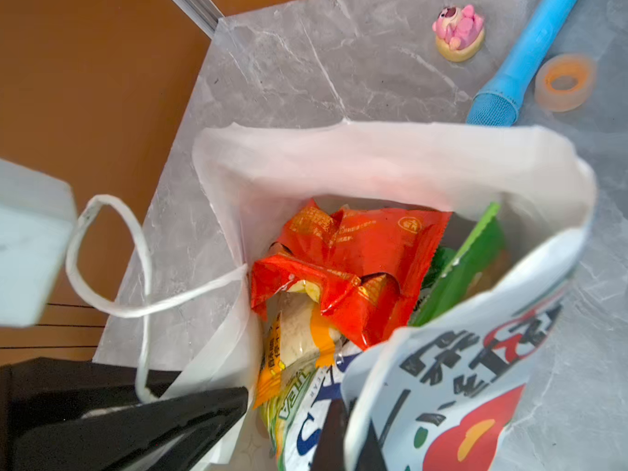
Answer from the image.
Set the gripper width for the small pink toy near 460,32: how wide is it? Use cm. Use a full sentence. A grasp on the small pink toy near 460,32 requires a jaw opening of about 5 cm.
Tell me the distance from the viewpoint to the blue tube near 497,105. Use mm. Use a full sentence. Relative to the camera, the blue tube near 497,105 sits at a depth of 311 mm.
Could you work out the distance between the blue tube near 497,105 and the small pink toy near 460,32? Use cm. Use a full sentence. The distance from the blue tube near 497,105 to the small pink toy near 460,32 is 12 cm.
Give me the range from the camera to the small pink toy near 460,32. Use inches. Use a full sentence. The range from the camera to the small pink toy near 460,32 is 14 in.
